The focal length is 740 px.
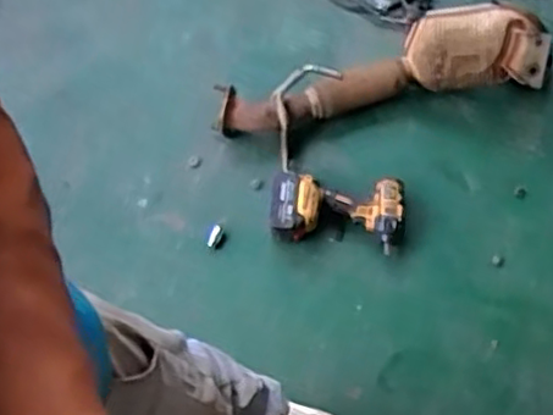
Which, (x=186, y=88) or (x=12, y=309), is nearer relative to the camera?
(x=12, y=309)

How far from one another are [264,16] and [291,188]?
0.511m

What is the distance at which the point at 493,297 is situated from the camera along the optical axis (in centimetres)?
136.0

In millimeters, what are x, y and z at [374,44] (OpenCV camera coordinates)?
(215, -349, 1646)

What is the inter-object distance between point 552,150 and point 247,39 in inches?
28.05

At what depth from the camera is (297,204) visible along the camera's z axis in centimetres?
139.6

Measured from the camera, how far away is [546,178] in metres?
1.461

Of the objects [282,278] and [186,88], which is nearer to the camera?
[282,278]

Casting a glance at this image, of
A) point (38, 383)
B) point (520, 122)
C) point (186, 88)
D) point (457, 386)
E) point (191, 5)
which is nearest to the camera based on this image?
point (38, 383)

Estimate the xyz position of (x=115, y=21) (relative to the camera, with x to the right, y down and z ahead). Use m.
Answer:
(-0.374, -0.435, 1.908)

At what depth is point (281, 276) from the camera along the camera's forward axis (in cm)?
143.7

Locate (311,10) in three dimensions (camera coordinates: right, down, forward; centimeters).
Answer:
(8.3, -42.8, 170.2)

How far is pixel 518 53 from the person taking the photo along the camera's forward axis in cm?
139.4

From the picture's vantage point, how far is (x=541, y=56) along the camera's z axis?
139.5 centimetres

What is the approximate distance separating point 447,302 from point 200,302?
0.475m

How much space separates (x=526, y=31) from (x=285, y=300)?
26.68 inches

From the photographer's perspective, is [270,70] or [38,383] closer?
[38,383]

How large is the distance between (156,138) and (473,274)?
73.2 centimetres

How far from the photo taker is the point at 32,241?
0.349m

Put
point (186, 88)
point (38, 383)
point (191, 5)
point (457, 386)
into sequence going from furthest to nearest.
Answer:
point (191, 5), point (186, 88), point (457, 386), point (38, 383)

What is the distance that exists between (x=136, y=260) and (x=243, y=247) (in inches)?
8.53

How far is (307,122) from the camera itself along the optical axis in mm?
1548

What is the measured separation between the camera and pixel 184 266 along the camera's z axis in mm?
1481
